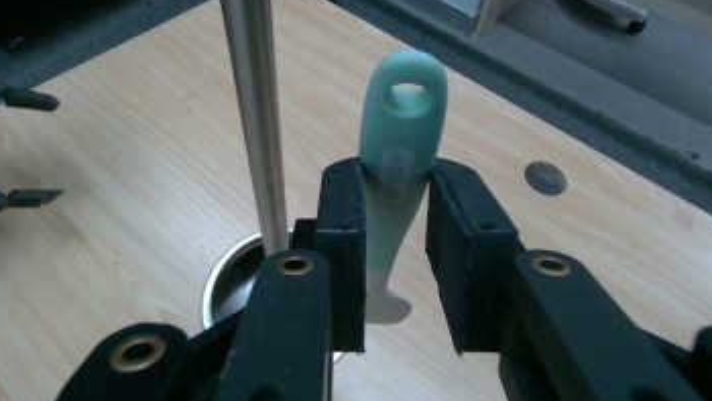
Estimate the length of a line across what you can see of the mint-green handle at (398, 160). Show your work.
Actual span: about 1.7 cm
Edges: (361, 155), (431, 165)
Span in the image = sqrt((431 - 361)^2 + (165 - 155)^2) = 71 px
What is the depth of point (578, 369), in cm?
5.0
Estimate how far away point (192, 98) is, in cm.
55.4
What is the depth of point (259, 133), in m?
0.214
